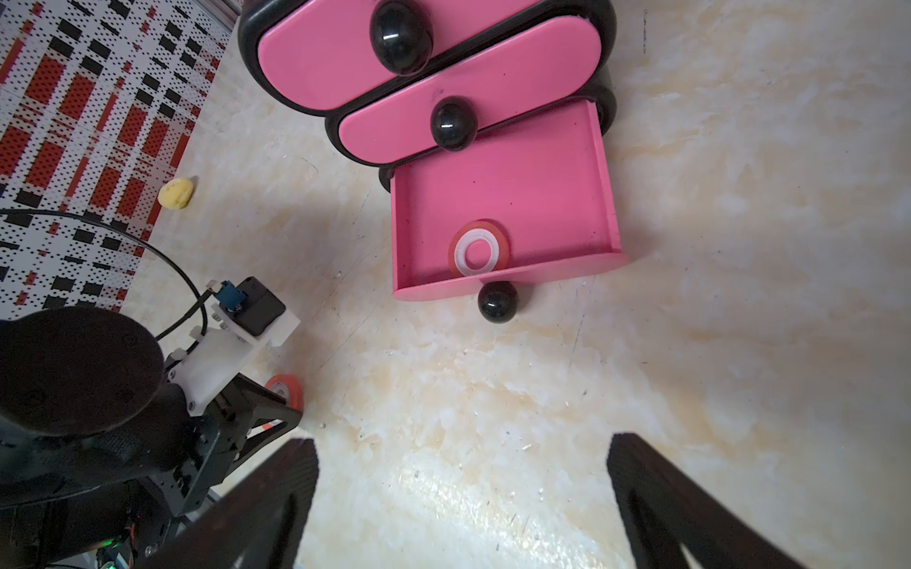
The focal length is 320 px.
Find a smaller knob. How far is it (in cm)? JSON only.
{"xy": [453, 119], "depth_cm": 19.7}
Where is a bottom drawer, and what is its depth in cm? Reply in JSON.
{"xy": [529, 180], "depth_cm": 27.3}
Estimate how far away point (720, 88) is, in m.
0.238
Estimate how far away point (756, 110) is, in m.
0.224
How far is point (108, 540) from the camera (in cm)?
35.4
